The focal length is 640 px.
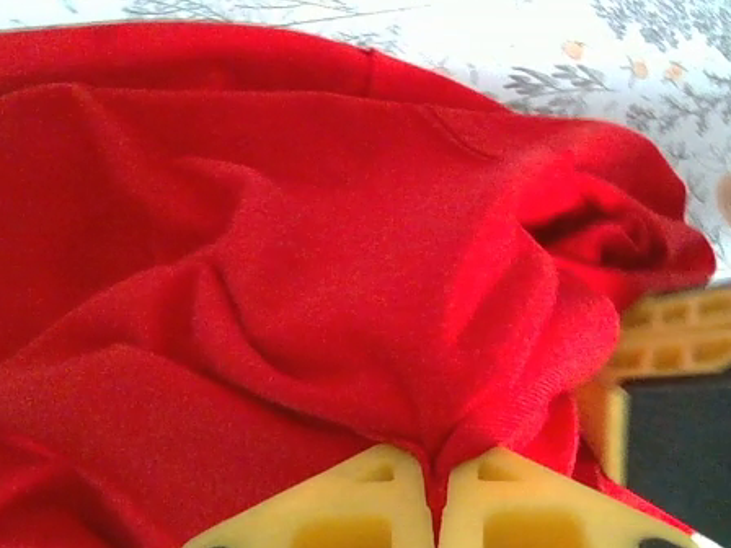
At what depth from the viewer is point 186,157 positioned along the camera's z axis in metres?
0.247

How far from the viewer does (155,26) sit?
264mm

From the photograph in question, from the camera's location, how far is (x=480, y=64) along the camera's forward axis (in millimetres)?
325

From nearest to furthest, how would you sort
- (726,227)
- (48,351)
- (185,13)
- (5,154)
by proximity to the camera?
1. (48,351)
2. (5,154)
3. (185,13)
4. (726,227)

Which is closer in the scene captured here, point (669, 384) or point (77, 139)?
point (669, 384)

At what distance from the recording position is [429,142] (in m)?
0.266

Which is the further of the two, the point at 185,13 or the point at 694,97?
the point at 694,97

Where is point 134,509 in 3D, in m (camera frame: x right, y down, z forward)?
(-0.061, 0.063, 0.178)

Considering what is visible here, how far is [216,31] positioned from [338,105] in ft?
0.201

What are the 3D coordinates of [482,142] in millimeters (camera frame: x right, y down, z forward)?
(50, -56, 266)

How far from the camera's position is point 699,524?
170mm

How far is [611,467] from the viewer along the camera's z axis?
177 millimetres

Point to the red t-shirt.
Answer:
[222,222]

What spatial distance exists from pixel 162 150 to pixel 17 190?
0.051 m

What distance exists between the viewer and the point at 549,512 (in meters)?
0.071

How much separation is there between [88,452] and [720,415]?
166 mm

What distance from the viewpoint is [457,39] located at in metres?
0.324

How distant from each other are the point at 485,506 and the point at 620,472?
123mm
